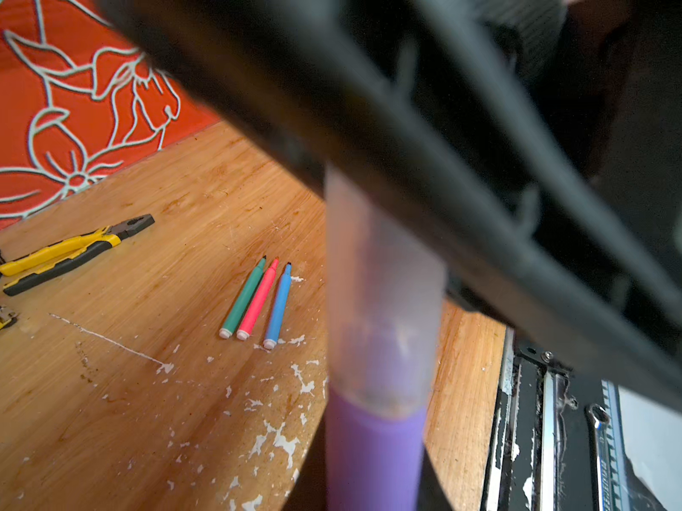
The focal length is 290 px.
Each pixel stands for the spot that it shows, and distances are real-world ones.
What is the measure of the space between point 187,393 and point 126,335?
0.363 ft

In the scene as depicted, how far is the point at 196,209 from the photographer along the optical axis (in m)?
0.510

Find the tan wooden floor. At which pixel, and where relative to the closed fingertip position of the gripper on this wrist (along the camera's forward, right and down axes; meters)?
(120,420), offset (0.212, -0.225, 0.107)

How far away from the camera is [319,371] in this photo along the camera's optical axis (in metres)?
0.341

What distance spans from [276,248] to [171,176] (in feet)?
0.907

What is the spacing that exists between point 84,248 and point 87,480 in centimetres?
27.6

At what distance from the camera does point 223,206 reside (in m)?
0.517

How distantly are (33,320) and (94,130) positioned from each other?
33.6 centimetres

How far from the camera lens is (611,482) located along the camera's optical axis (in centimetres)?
27.7

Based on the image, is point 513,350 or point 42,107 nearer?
point 513,350

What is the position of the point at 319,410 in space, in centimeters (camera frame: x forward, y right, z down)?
(31.6, -2.1, 15.5)

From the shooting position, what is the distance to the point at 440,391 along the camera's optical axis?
1.080 ft

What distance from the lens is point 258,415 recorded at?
1.024 ft

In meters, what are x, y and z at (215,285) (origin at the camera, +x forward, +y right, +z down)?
(0.412, -0.173, 0.038)

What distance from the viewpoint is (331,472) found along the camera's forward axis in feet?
0.204

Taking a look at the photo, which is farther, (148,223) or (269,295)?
(148,223)

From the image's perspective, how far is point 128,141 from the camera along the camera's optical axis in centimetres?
59.0

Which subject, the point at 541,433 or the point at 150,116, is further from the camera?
the point at 150,116
